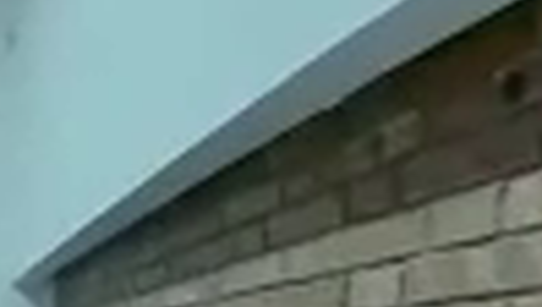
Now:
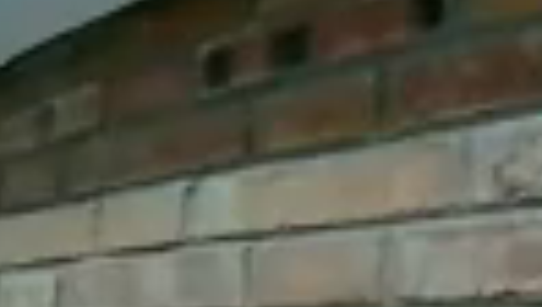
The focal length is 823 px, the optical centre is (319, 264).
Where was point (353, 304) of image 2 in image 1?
out of view
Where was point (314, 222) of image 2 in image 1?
out of view
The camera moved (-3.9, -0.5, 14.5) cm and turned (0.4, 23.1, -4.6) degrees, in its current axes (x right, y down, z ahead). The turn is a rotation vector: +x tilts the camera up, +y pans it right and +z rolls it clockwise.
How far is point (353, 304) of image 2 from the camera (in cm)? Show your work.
Same point in image 1: out of view, so can't triangulate
Estimated depth ≈ 53.7 cm
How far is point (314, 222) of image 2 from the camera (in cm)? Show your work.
Same point in image 1: out of view, so can't triangulate
Estimated depth ≈ 56.5 cm
